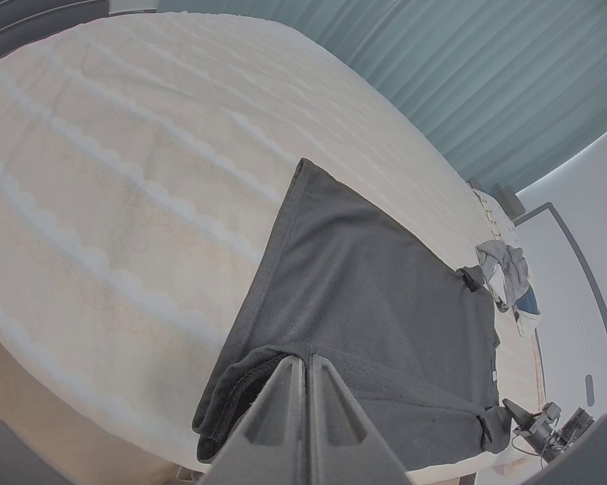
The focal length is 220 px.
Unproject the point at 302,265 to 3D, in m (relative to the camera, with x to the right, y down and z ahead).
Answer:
(-0.001, 0.022, 0.209)

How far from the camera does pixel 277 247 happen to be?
204 millimetres

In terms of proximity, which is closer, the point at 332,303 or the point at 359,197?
the point at 332,303

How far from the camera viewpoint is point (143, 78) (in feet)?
0.70

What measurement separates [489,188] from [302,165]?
2.07 meters

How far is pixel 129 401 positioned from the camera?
9.6 cm

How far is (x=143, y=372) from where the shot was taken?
108 mm

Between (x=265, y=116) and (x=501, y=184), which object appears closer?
(x=265, y=116)

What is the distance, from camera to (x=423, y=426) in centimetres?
17.9

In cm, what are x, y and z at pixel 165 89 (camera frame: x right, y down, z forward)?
(-17.9, -20.1, 22.3)

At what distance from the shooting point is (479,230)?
0.79 m

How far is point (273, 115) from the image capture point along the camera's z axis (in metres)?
0.32

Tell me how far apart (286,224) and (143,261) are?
0.441 feet

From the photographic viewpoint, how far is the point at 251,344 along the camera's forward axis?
0.496 ft

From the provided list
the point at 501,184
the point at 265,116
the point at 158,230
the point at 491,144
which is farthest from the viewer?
the point at 501,184

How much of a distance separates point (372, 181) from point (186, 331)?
37.1cm

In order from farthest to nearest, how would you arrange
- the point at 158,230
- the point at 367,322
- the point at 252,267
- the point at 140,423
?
the point at 367,322 → the point at 252,267 → the point at 158,230 → the point at 140,423

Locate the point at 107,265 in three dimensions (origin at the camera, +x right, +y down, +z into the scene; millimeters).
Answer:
(-137, 15, 122)

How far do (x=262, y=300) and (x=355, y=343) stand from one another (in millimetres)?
103

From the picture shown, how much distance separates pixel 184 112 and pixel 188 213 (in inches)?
5.65

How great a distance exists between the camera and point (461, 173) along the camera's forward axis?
59.79 inches

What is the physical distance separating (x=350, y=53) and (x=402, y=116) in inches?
25.20

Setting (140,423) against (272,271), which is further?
(272,271)
